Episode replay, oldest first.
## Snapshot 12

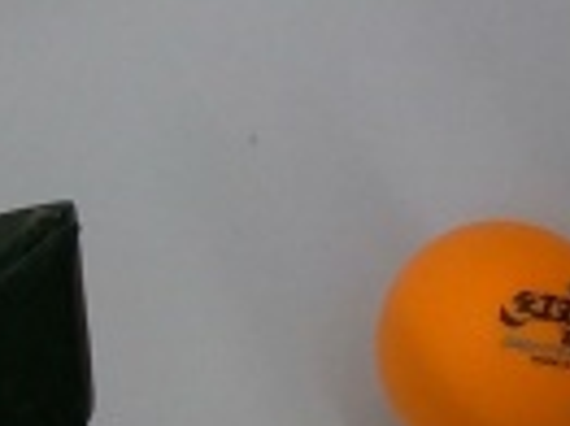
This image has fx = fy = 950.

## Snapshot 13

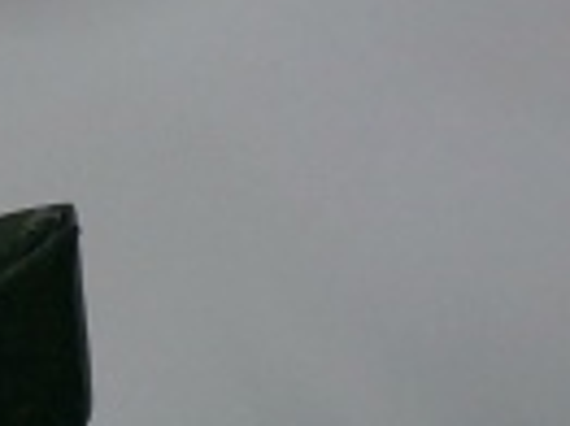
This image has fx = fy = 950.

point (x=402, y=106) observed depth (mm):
277
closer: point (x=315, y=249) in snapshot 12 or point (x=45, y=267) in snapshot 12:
point (x=45, y=267) in snapshot 12
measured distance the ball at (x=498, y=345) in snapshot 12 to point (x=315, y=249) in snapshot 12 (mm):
63
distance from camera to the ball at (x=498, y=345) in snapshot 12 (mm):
134
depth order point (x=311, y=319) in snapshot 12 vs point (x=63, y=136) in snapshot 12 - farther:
point (x=63, y=136) in snapshot 12
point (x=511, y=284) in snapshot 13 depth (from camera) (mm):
218
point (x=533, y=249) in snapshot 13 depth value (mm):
226
